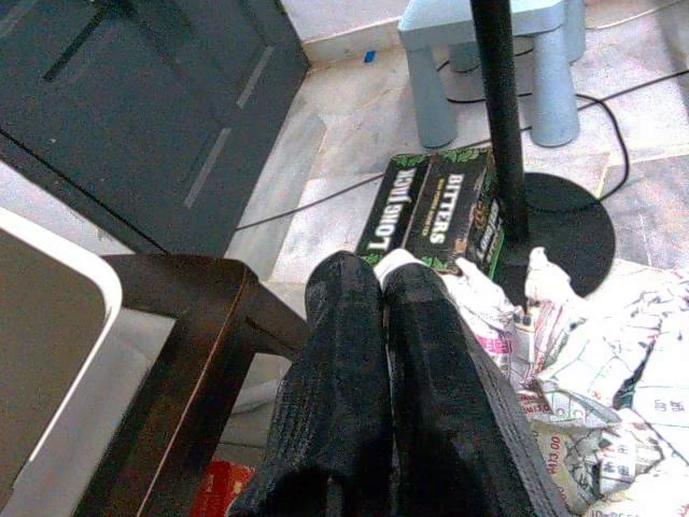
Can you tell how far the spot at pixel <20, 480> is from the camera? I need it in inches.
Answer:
9.3 inches
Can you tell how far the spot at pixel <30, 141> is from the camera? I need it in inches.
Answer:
27.4 inches
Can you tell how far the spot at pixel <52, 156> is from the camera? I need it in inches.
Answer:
28.4 inches
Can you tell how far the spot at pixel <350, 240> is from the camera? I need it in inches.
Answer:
35.8 inches
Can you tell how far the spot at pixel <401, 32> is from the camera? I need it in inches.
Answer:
30.8 inches
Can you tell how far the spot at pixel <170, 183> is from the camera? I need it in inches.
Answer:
35.9 inches
